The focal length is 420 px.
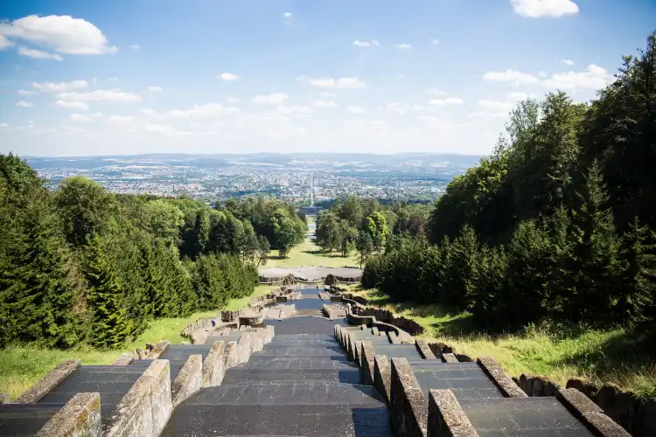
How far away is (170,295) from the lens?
31281mm

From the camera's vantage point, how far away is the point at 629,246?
602 inches

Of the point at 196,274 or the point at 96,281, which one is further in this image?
the point at 196,274

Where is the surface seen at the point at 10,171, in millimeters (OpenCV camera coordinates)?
(-29026, -4284, 38500)

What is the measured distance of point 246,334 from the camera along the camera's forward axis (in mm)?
14086

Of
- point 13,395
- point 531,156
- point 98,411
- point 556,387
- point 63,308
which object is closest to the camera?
point 98,411

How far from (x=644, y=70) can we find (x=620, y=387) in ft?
82.5

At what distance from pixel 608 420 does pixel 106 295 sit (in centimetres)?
2315

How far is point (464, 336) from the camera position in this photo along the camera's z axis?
18828mm

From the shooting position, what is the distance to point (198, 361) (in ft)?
25.0

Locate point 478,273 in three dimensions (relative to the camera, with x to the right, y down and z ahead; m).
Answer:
(7.98, 2.91, 22.36)

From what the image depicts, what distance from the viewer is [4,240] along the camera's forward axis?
59.9 feet

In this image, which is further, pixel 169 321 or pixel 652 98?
pixel 169 321

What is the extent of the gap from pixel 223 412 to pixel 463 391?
3622 mm

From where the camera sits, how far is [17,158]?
40.7 m

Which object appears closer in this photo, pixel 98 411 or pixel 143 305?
pixel 98 411

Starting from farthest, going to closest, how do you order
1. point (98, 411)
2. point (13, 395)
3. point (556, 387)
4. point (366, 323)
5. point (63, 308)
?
1. point (366, 323)
2. point (63, 308)
3. point (13, 395)
4. point (556, 387)
5. point (98, 411)

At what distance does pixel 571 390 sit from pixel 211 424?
186 inches

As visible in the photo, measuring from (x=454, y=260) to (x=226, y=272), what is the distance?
25.2m

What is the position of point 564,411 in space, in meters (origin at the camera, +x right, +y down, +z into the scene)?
(2.86, 2.33, 5.09)

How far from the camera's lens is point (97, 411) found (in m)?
4.50

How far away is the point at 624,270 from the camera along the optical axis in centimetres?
1441

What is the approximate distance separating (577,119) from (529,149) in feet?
15.0
